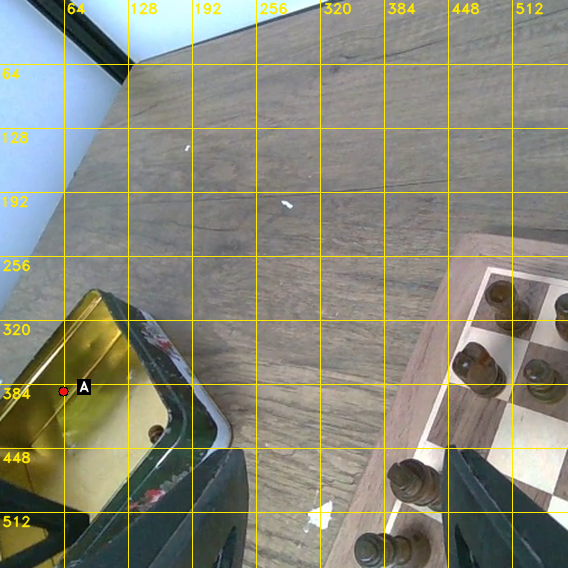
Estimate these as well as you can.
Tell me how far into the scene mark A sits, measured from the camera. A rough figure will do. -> ~16 inches.
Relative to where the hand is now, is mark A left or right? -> Left.
